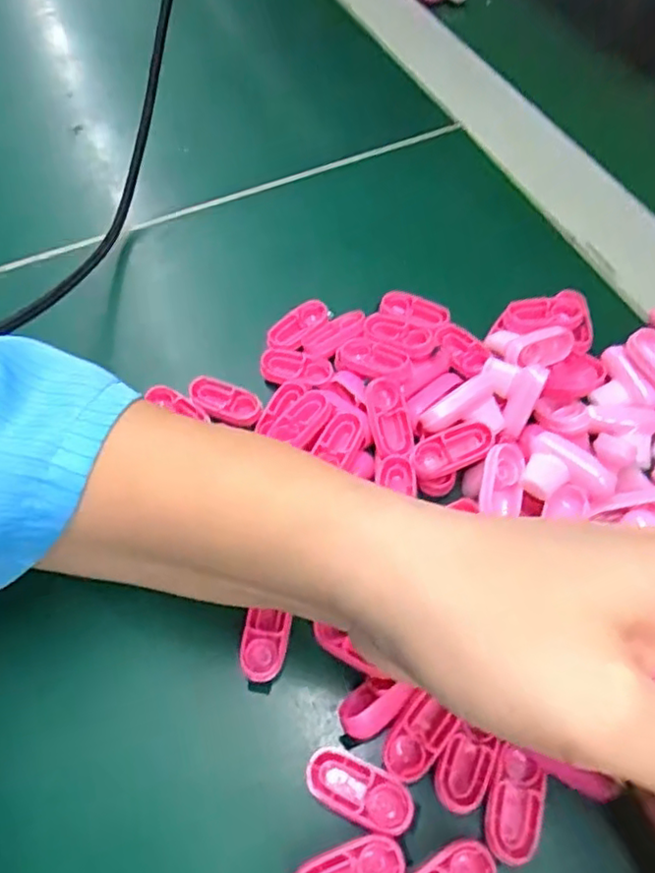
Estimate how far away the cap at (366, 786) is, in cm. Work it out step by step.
Edge pixels: (306, 766), (413, 819)
Physical size ≈ 3.7 cm
Size in the image = √((413 - 306)² + (819 - 766)²) = 119 px
Focal length ≈ 640 px
Depth = focal length · physical size / size in the image = 640 · 3.7 / 119 = 19.9 cm
